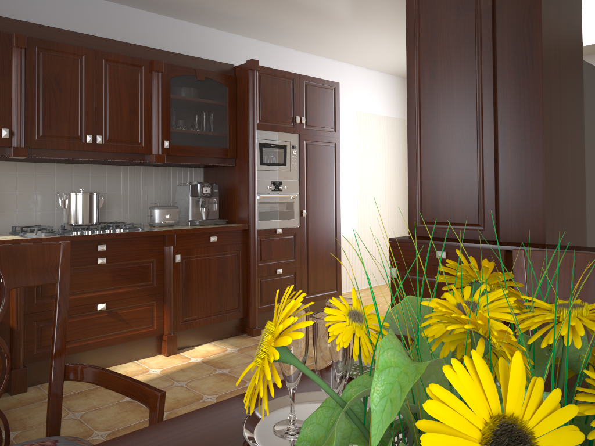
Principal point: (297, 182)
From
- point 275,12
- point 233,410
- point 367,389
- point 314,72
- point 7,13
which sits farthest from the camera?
point 314,72

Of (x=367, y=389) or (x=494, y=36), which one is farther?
(x=494, y=36)

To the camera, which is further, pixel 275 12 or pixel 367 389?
pixel 275 12

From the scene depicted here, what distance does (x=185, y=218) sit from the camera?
3.78 m

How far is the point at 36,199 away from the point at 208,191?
1144 millimetres

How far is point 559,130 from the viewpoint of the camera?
2.51 metres

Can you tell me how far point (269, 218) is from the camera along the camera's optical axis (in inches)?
157

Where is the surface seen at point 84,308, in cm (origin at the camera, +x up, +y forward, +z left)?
(-74, 298, 123)

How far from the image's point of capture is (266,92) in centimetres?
398

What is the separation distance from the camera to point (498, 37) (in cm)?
253

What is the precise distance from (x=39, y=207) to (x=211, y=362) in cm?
151

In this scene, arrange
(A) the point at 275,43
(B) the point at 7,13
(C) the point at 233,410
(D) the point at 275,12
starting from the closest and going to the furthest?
(C) the point at 233,410
(B) the point at 7,13
(D) the point at 275,12
(A) the point at 275,43

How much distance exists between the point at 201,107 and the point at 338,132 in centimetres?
135

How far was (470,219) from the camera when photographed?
2.60m

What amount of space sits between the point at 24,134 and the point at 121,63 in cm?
76

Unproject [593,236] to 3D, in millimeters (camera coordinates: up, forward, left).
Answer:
(-302, 2831, -1631)

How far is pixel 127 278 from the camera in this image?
316 cm

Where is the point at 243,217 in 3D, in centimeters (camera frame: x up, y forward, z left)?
(-27, 385, 40)

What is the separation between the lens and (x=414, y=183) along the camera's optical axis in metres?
2.84

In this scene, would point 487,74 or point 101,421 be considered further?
point 487,74

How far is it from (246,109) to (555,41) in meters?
2.13

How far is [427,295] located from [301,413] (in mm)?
2051

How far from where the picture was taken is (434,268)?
2.56 metres
